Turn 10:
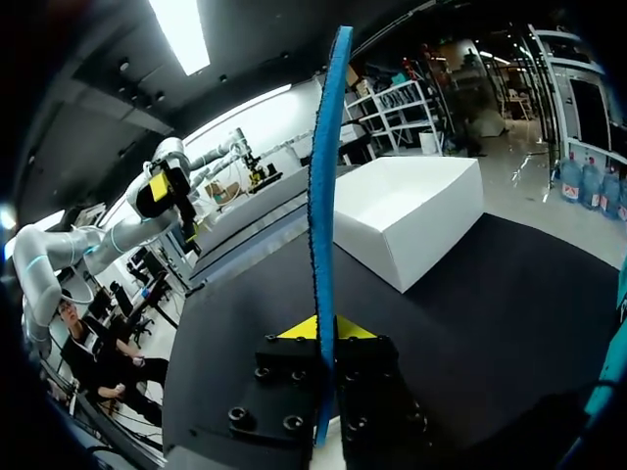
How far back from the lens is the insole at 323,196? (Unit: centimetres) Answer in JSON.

{"value_cm": 6.6}

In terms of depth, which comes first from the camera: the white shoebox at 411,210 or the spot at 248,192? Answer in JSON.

{"value": "white shoebox at 411,210"}

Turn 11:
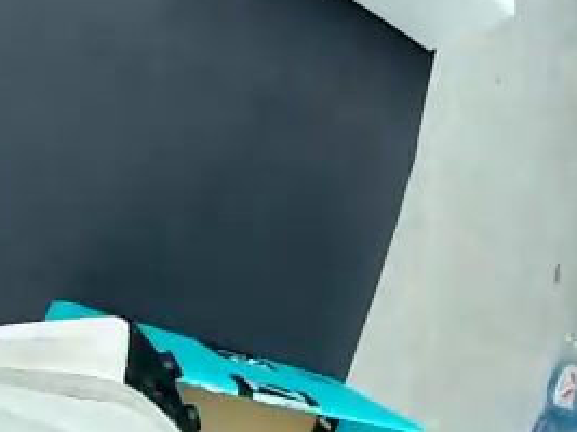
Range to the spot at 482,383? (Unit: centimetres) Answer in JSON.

{"value_cm": 166.1}

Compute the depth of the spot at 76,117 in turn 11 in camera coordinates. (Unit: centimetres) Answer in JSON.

{"value_cm": 35.8}

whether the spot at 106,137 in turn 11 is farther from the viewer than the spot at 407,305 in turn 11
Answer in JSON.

{"value": false}

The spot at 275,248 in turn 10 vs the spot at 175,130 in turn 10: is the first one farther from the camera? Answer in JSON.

{"value": false}

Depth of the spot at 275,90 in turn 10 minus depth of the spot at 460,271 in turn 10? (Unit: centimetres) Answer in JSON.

{"value_cm": 320.6}

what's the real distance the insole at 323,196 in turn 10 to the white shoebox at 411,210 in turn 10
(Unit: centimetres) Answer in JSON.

{"value_cm": 25.3}

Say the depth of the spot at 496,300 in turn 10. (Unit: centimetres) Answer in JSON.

{"value_cm": 23.4}

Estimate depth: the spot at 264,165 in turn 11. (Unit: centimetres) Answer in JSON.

{"value_cm": 43.0}

